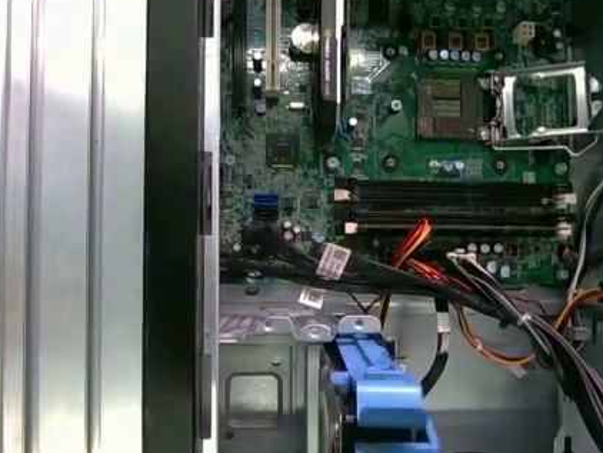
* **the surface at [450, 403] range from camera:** 15 in
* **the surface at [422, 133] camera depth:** 15 in
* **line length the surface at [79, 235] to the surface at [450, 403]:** 11 in
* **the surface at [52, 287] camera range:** 15 in
